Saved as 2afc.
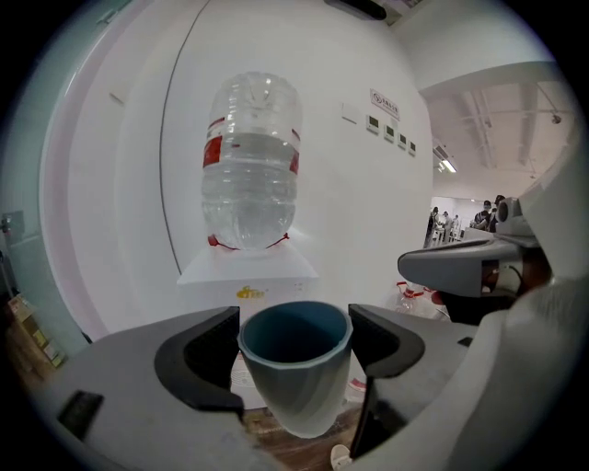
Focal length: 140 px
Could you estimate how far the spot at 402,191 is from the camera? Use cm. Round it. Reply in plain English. The distance between the camera and the spot at 402,191 comes out to 73 cm.
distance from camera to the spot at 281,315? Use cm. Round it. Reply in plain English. The z-distance from the camera to the spot at 281,315 is 10 cm.
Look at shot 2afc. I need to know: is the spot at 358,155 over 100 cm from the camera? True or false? False.
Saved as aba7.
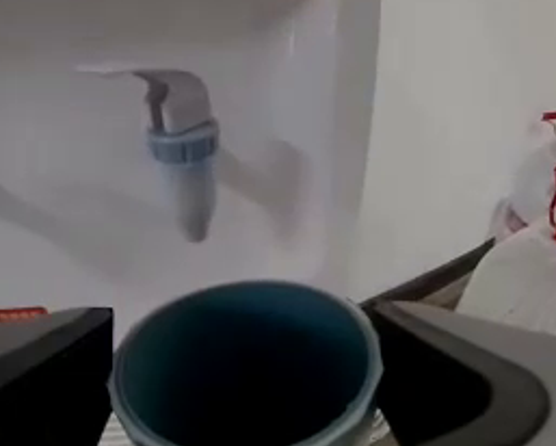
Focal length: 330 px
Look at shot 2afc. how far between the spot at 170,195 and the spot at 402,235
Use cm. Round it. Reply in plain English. The estimated distance from the spot at 402,235 to the spot at 170,195 is 126 cm.
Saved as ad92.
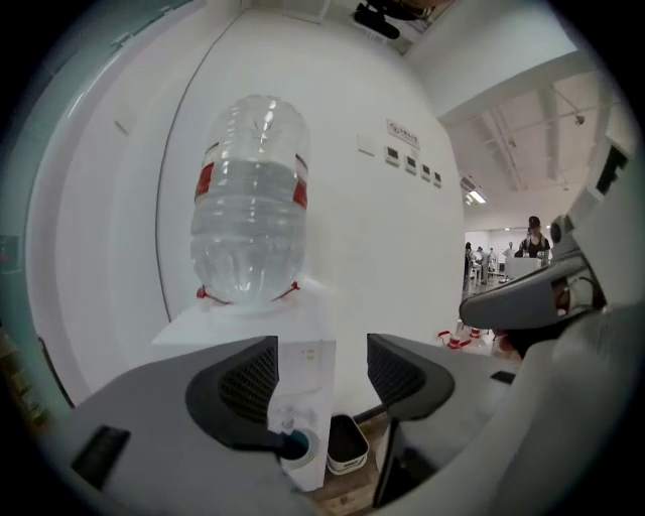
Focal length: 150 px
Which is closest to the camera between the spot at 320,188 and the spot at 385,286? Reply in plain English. Between the spot at 320,188 and the spot at 385,286, the one closer to the camera is the spot at 320,188.
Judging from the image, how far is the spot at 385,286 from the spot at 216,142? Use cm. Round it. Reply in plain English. distance from the spot at 385,286 to the spot at 216,142 is roughly 72 cm
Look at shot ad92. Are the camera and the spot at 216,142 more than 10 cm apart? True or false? True.
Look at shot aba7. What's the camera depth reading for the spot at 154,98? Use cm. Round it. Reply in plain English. The range from the camera to the spot at 154,98 is 9 cm.
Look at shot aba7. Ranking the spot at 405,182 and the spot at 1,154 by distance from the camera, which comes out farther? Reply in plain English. Measured from the camera, the farther of the spot at 405,182 and the spot at 1,154 is the spot at 405,182.
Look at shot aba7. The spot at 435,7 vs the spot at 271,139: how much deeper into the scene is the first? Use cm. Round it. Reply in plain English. The depth of the spot at 435,7 exceeds that of the spot at 271,139 by 29 cm.
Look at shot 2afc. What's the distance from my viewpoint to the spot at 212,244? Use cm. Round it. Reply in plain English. The spot at 212,244 appears at a camera distance of 30 cm.
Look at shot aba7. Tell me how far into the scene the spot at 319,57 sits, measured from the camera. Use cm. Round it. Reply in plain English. The distance from the camera to the spot at 319,57 is 13 cm.
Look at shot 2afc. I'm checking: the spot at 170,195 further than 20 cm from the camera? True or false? True.
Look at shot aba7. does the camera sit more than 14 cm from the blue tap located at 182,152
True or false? False.
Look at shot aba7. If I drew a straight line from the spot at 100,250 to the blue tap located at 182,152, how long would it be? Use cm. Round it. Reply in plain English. The real-world distance between the spot at 100,250 and the blue tap located at 182,152 is approximately 10 cm.
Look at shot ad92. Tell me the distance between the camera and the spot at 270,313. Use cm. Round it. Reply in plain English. From the lens, the spot at 270,313 is about 27 cm away.
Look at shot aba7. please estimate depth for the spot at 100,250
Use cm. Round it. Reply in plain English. The picture puts the spot at 100,250 at a depth of 16 cm.
